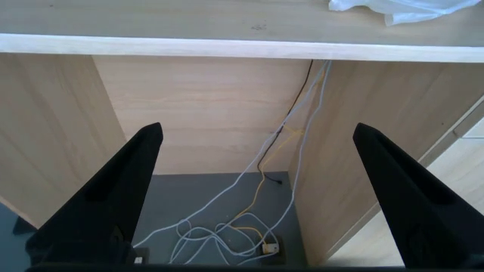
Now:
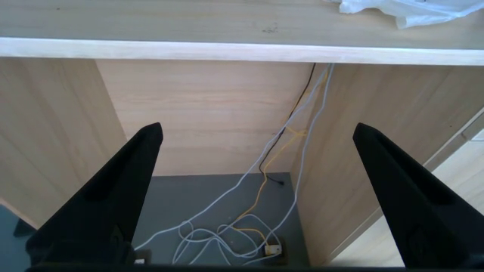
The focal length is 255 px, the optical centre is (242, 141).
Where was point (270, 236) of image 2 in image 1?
[267, 235]
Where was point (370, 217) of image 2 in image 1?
[365, 216]
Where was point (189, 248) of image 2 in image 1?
[187, 246]
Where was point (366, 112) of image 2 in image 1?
[362, 111]
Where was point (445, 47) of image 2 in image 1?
[432, 44]
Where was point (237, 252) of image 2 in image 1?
[234, 251]
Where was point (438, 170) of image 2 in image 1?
[431, 167]
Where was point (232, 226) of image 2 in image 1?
[230, 224]
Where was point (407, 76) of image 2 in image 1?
[401, 75]
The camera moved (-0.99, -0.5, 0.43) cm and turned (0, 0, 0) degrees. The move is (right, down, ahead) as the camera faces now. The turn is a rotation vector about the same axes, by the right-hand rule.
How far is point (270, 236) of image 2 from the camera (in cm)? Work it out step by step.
Same point in image 1: (267, 235)
Lens distortion: small
Without the rotation = (267, 235) rotated by (0, 0, 0) degrees = (267, 235)
Parallax in x = 267 - 270 = -3 px, too small to triangulate
Depth by eye ≈ 108.6 cm
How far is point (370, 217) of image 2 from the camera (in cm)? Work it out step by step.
Same point in image 1: (365, 216)
Lens distortion: small
Without the rotation = (365, 216) rotated by (0, 0, 0) degrees = (365, 216)
Parallax in x = 365 - 370 = -5 px, too small to triangulate
Depth by eye ≈ 64.2 cm
